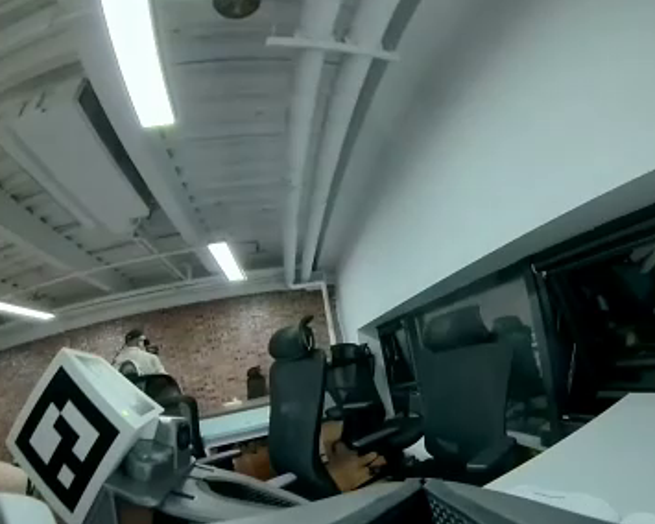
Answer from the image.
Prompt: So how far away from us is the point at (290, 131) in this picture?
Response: approximately 5.8 ft

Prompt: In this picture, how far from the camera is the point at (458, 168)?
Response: approximately 4.3 ft

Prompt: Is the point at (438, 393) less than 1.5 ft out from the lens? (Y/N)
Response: N

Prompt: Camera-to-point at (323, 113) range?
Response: approximately 5.6 ft

